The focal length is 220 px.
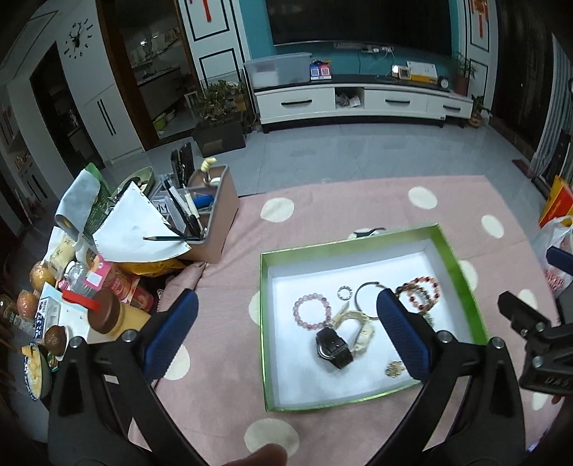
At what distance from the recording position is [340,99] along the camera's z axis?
5.022ft

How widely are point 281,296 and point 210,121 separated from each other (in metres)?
1.70

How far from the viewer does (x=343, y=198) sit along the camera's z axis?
0.45 metres

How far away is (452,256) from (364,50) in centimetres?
196.6

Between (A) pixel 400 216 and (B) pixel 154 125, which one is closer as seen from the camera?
(A) pixel 400 216

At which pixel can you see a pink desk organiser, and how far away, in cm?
[214,213], 37.3 cm

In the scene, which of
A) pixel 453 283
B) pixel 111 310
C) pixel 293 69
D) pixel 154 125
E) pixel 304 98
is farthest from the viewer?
pixel 154 125

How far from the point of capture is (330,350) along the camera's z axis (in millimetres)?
210

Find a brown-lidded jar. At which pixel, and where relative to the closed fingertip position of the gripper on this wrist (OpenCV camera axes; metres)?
(107,315), offset (-0.219, 0.074, 0.055)

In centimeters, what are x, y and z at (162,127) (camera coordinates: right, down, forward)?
(-174.7, -140.6, 251.2)

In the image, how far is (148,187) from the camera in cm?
39.7

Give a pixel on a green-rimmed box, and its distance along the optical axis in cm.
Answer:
(457, 273), 23.7 cm

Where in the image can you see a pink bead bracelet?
[310, 311]

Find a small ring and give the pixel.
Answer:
(343, 292)

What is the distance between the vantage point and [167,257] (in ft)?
1.00

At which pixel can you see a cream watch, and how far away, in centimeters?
(364,329), 24.0 centimeters

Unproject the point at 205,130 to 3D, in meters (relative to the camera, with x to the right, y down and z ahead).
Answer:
(-0.615, -0.729, 1.469)

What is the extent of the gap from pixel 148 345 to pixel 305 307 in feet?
0.90

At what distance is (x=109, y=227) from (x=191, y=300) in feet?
1.28

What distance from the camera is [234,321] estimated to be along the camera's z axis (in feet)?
1.02

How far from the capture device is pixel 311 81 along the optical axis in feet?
4.63

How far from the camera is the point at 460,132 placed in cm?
151.0

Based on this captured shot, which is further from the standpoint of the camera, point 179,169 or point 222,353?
point 179,169
